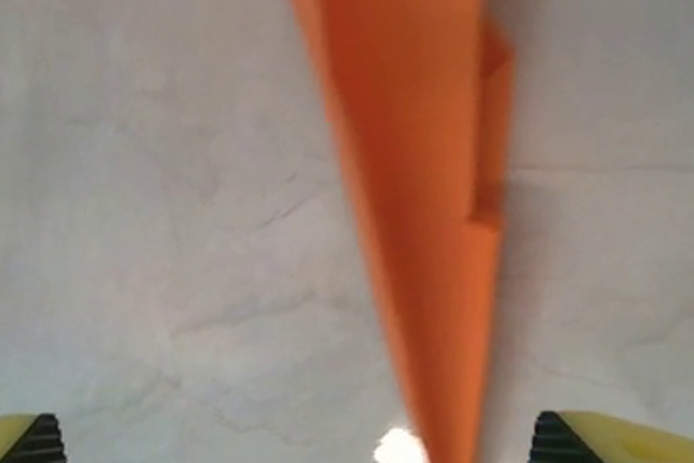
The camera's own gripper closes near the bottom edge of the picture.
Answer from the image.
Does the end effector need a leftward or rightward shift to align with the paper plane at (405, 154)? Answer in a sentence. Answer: Horizontally, the paper plane at (405, 154) is offset from the gripper to the right.
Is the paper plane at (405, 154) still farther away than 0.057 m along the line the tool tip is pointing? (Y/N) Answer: Y
